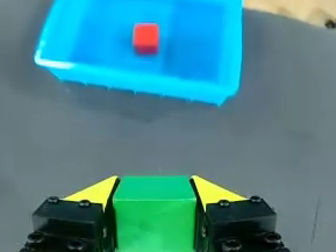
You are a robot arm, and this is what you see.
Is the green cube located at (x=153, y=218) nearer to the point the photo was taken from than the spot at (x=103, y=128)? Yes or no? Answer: Yes
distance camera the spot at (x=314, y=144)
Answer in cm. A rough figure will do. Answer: Around 29 cm
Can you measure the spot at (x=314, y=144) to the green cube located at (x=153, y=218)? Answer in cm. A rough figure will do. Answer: Around 28 cm
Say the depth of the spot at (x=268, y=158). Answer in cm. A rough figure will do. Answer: Around 29 cm
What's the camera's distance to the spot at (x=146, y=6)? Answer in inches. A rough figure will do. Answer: Around 13 in
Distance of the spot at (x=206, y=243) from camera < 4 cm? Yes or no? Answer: No
